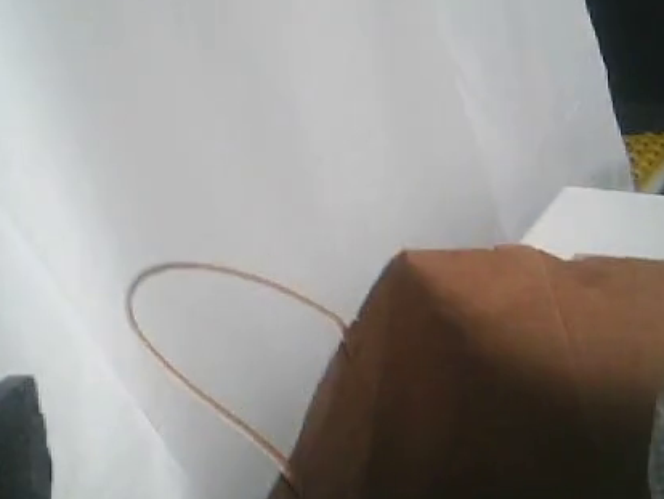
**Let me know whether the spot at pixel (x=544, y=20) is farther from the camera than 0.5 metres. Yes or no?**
Yes.

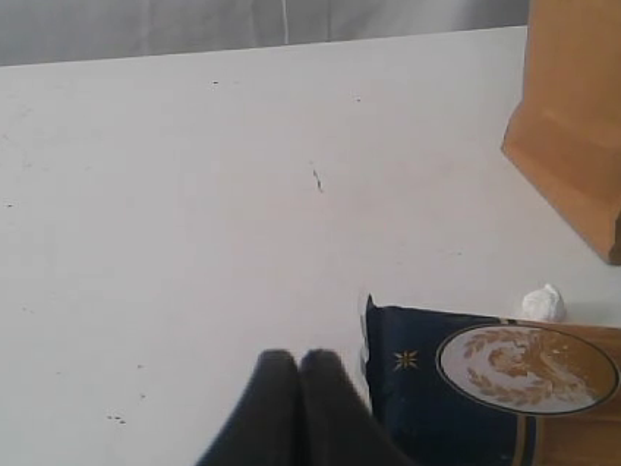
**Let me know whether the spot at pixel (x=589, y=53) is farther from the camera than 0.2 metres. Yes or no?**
Yes.

